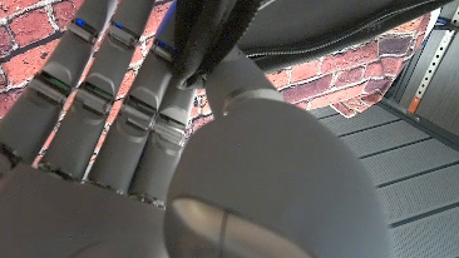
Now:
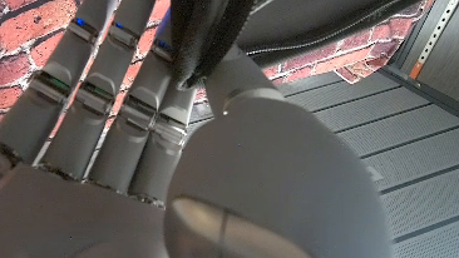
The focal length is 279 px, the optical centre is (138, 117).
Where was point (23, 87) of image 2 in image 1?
hidden
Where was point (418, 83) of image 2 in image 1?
[417, 117]
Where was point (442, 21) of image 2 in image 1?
[436, 58]
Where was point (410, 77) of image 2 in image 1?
[409, 110]
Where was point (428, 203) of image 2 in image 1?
[433, 240]
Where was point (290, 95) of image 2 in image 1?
hidden
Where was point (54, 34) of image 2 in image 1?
hidden
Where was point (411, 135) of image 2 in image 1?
[413, 170]
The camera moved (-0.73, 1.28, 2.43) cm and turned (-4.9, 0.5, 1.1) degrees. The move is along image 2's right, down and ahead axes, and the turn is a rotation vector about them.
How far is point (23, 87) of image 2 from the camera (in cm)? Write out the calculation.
In image 1: hidden, so can't triangulate
Estimated depth ≈ 67.8 cm
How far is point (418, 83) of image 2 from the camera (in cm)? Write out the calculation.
In image 1: (417, 117)
Lens distortion: small
With the camera's turn undone = (417, 117) rotated by (4.9, -0.5, -1.1) degrees = (413, 88)
Shift in x = 413 − 418 = -5 px, too small to triangulate
Estimated depth ≈ 187.5 cm
